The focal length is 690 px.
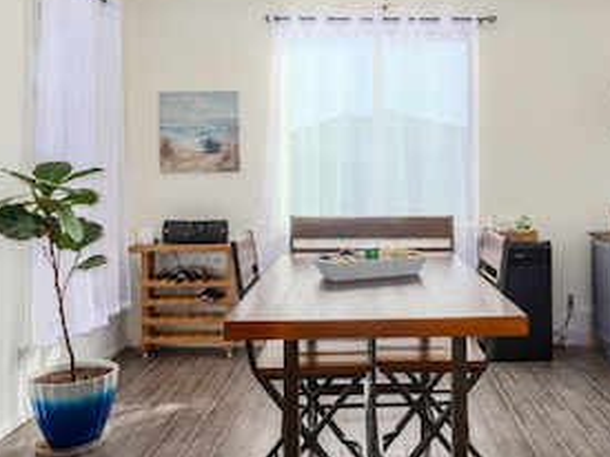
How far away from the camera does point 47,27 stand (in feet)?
12.3

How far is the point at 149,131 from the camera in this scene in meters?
5.12

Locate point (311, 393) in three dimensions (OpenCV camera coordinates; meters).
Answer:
(0.04, 0.67, 2.94)

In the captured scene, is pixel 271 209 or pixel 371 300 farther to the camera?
pixel 271 209

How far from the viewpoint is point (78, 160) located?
160 inches

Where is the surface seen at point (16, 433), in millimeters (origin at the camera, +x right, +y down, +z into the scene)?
(-1388, 981, 3642)

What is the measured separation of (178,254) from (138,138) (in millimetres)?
898

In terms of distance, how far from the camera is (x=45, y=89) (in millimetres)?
3716

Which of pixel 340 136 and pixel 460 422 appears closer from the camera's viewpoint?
pixel 460 422

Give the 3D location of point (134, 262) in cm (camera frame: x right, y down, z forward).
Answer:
(-121, 23, 518)

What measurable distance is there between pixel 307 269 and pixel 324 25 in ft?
7.69

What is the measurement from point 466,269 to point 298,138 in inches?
87.0

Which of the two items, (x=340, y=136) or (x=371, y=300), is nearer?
(x=371, y=300)

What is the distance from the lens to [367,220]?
14.9ft

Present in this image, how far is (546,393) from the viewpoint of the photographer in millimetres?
3903

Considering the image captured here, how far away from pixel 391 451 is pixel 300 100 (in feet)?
8.61

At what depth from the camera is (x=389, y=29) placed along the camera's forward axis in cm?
480

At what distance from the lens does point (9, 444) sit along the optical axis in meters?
3.50

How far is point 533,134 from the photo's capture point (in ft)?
16.1

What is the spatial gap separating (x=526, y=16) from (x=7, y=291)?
3.82 metres

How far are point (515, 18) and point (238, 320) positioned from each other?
12.3 ft
